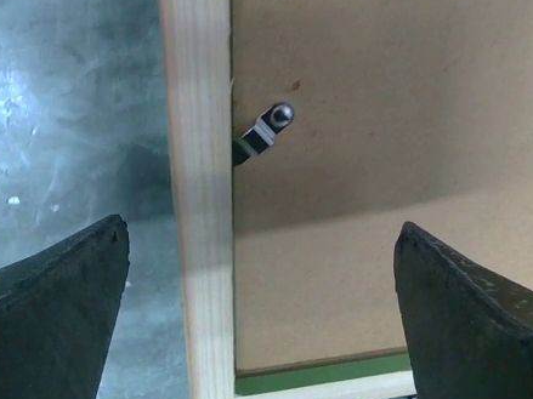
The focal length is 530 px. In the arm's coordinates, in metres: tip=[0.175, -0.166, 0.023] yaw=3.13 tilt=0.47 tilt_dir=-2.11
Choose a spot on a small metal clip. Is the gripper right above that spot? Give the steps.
Small metal clip: at (274, 120)
Where the gripper would land: (253, 208)
Offset right in the picture ≈ 0.007 m
Offset up in the picture ≈ 0.028 m
Picture right, in the arm's axes = (cos(yaw), sin(yaw)) = (cos(3.13), sin(3.13)) = (-1.000, 0.012)
Picture up, in the arm's axes = (-sin(yaw), cos(yaw)) = (-0.012, -1.000)
Move = offset right · picture right + offset up · picture up = 0.007 · (-1.000, 0.012) + 0.028 · (-0.012, -1.000) = (-0.007, -0.028) m
New position = tip + move = (0.175, -0.166) + (-0.007, -0.028) = (0.168, -0.194) m
Distance to move = √((-0.007)² + (-0.028)²) = 0.029 m
Lined up (within 0.02 m)? 0.029 ≥ 0.02, so no
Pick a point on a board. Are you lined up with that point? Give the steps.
Board: at (517, 30)
Where the gripper would land: (253, 208)
Offset right in the picture ≈ 0.079 m
Offset up in the picture ≈ 0.050 m
Picture right, in the arm's axes = (cos(yaw), sin(yaw)) = (cos(3.13), sin(3.13)) = (-1.000, 0.012)
Picture up, in the arm's axes = (-sin(yaw), cos(yaw)) = (-0.012, -1.000)
Move = offset right · picture right + offset up · picture up = 0.079 · (-1.000, 0.012) + 0.050 · (-0.012, -1.000) = (-0.080, -0.049) m
New position = tip + move = (0.175, -0.166) + (-0.080, -0.049) = (0.095, -0.215) m
Distance to move = √((-0.080)² + (-0.049)²) = 0.094 m
Lined up (within 0.02 m)? 0.094 ≥ 0.02, so no
